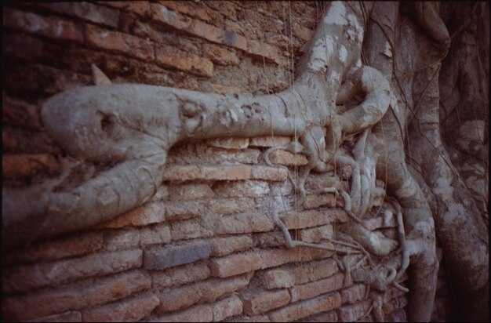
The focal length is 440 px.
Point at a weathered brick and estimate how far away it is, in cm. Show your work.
Location: (68, 270)
Edges: (2, 281), (140, 257)
Size in pixels = sqrt((140 - 2)**2 + (281 - 257)**2) = 140 px
True size ~ 26.0 cm
Distance from the camera = focal length * true size / size in pixels = 440 * 26.0 / 140 = 81.7 cm
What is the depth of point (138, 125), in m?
0.898
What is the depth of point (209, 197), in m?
1.033
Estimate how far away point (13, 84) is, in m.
0.817
